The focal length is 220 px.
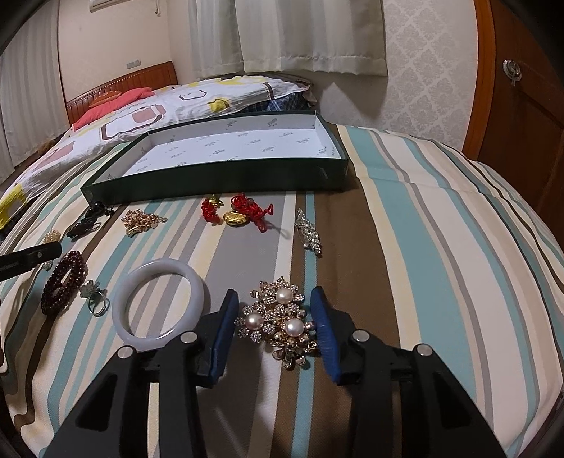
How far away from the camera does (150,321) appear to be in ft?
0.37

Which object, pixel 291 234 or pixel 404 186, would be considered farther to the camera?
pixel 404 186

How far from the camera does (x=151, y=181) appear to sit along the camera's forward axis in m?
0.20

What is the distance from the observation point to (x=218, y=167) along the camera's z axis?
19.5 cm

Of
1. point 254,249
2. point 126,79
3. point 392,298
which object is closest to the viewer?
point 392,298

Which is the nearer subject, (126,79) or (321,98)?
(321,98)

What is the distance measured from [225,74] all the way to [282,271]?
1491 millimetres

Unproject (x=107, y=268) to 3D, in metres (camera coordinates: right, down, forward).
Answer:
(-0.149, 0.032, 0.143)

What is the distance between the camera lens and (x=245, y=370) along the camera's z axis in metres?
0.09

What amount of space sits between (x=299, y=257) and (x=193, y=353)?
9.9 cm

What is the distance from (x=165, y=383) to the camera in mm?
48

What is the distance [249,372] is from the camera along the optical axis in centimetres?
9.4

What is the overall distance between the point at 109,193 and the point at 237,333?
0.23 m

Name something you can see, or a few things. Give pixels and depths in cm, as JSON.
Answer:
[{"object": "green box", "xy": [222, 182], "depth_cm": 20.7}]

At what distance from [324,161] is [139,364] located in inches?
7.84

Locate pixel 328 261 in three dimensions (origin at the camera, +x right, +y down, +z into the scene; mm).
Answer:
(32, 22, 147)

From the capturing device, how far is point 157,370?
56 millimetres

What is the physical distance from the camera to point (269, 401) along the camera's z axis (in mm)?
82
